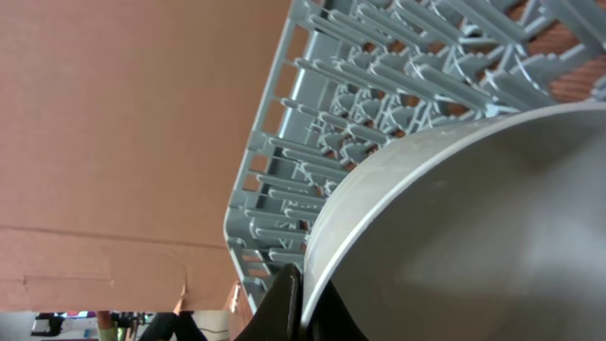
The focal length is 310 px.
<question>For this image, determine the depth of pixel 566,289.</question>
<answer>about 10.8 cm</answer>
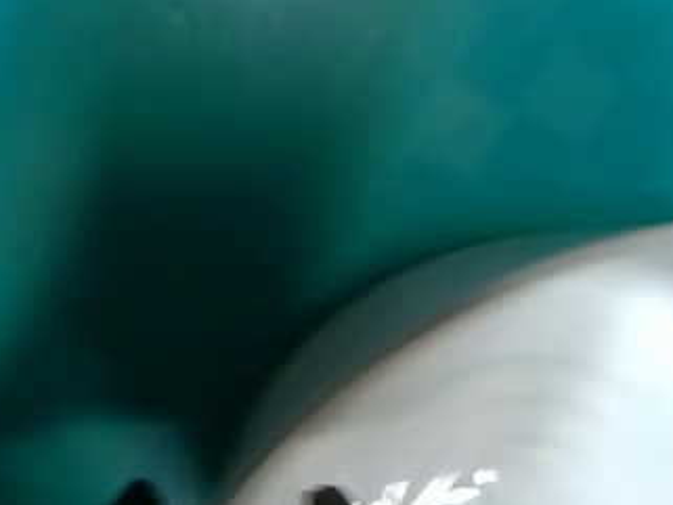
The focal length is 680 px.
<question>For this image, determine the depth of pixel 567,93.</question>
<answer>about 11.0 cm</answer>
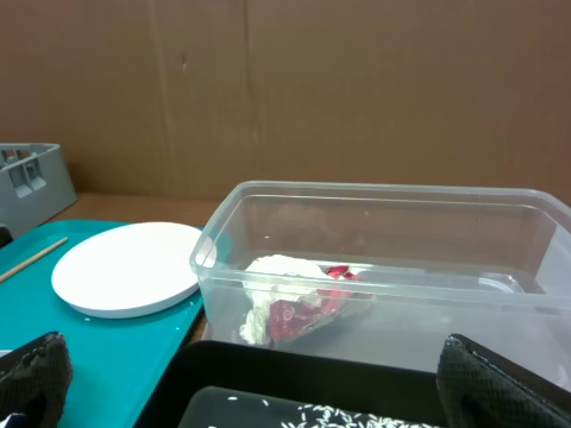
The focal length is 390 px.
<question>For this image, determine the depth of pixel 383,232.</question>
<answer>about 44.2 cm</answer>
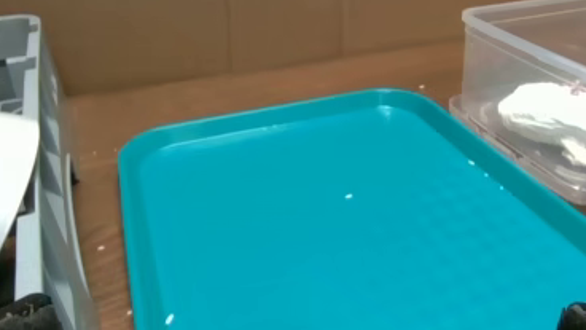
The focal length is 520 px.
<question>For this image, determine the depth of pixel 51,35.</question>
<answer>about 55.0 cm</answer>
